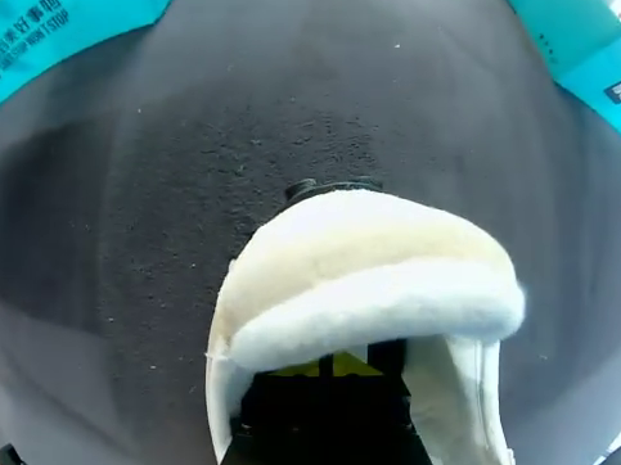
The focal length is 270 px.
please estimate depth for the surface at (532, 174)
roughly 6.2 inches
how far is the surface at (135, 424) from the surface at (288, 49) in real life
roughly 10.8 inches
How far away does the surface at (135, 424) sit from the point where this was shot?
roughly 4.7 inches
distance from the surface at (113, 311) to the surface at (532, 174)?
roughly 12.3 inches
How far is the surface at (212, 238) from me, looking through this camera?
roughly 5.4 inches
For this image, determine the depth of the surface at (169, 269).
roughly 5.3 inches
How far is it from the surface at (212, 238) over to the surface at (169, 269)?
roughly 1.2 inches
